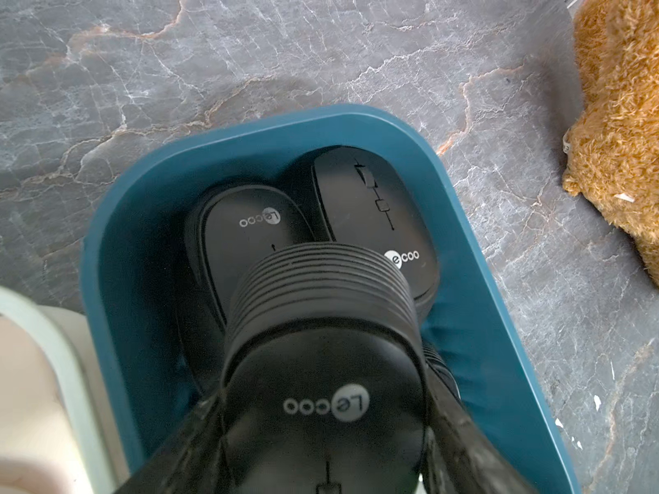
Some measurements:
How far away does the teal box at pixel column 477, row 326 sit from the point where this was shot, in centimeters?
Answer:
14.7 cm.
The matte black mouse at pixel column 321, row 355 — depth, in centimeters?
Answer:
6.8 cm.
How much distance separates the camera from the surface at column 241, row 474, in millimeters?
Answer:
75 mm.
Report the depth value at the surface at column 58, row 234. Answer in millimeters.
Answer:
148 mm.
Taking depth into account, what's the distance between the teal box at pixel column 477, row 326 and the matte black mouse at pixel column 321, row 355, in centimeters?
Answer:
11.3 cm.
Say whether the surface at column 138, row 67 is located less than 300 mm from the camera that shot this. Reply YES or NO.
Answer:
YES.
